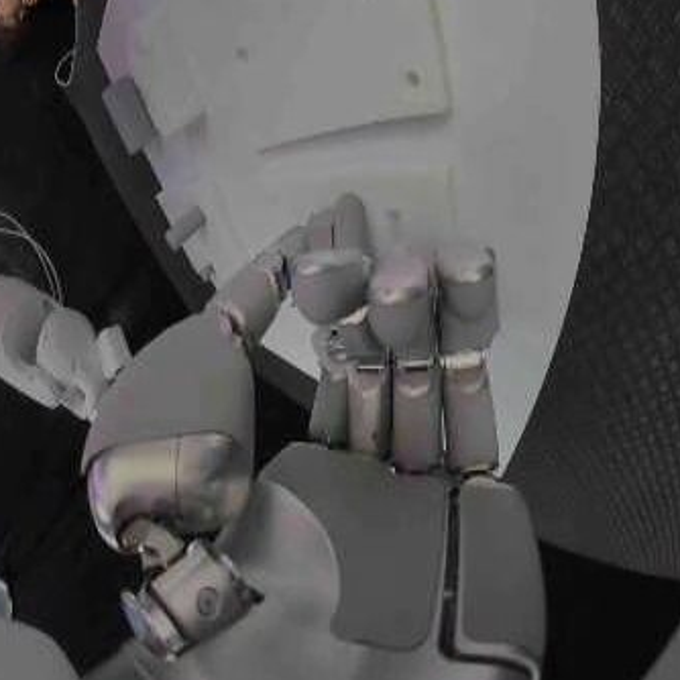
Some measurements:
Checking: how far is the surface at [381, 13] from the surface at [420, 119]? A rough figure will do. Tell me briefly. approx 3 cm
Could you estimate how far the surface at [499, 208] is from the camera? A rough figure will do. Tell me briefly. Looks like 9 cm.
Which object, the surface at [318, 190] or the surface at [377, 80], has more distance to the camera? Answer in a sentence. That would be the surface at [318, 190].
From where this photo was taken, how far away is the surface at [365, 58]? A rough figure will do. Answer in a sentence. The camera is 7 cm from the surface at [365, 58].
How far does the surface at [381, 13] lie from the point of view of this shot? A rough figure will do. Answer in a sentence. The camera is 6 cm from the surface at [381, 13].
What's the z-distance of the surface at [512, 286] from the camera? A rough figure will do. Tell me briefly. Estimated at 11 cm.
